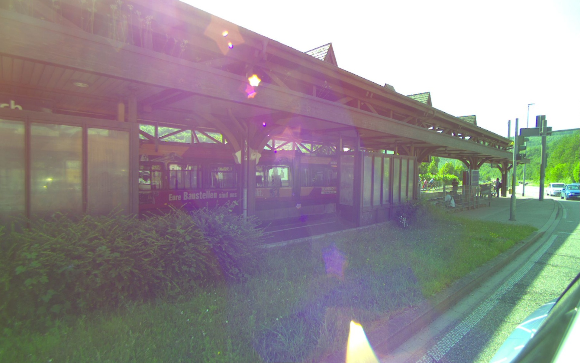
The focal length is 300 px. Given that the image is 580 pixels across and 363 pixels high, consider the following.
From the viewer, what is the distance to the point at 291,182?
19.2m

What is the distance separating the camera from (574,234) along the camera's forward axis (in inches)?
338

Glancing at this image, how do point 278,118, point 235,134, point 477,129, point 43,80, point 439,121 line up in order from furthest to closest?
point 477,129, point 439,121, point 235,134, point 278,118, point 43,80

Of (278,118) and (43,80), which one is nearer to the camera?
(43,80)

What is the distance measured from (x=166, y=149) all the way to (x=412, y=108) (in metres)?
11.9

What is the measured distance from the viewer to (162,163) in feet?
45.1

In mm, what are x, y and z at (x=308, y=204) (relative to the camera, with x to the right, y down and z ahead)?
(1289, 1454, 16960)

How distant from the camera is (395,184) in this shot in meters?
12.0

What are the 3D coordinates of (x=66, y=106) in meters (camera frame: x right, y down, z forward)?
(-4.55, -1.41, 6.21)

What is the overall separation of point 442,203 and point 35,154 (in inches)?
498

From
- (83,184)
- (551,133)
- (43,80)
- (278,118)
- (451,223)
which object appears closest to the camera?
(83,184)

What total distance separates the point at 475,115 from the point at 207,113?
86.5ft

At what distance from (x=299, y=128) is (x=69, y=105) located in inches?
229

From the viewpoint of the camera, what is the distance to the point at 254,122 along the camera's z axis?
7614 mm

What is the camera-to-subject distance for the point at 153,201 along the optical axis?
1350cm

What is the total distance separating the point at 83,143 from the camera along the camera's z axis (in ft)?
13.4

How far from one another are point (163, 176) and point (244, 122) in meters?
8.00

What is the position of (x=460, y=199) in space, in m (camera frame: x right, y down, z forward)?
(8.57, 1.03, 14.76)

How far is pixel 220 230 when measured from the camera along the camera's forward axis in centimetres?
1184

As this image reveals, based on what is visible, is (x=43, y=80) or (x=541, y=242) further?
(x=541, y=242)

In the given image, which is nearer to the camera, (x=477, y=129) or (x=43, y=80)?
(x=43, y=80)

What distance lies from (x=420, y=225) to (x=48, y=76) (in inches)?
353

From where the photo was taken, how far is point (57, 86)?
15.8ft
